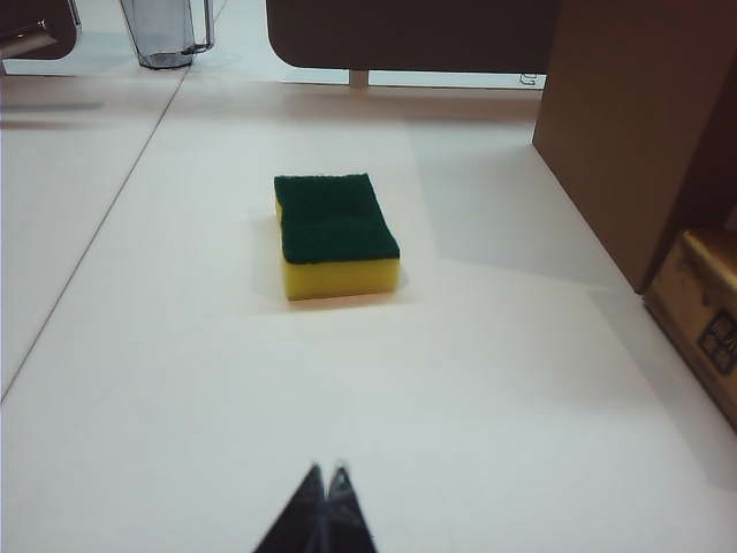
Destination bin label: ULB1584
(1) what's the in-plane offset to the upright brown cardboard box at (x=639, y=128) from the tool tip's line
Give it in centimetres. Roughly is fine. Answer in a sentence.
Solution: You'd go 17 cm to the right and 0 cm up.
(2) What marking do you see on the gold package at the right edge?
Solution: It has a dark square with gold-coloured characters in it.
(3) What's the range from the camera to the upright brown cardboard box at (x=639, y=128), in centimetres? Roughly is fine. Answer in a sentence.
Solution: I'd estimate 33 cm.
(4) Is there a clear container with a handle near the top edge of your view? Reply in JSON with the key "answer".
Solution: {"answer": "yes"}
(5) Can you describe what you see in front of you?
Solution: A green and yellow sponge lies on a white surface, with a clear handled container and dark panels behind it, and a brown box-like object and a gold package to the right.
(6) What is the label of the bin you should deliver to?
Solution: The destination bin label is ULB1584.
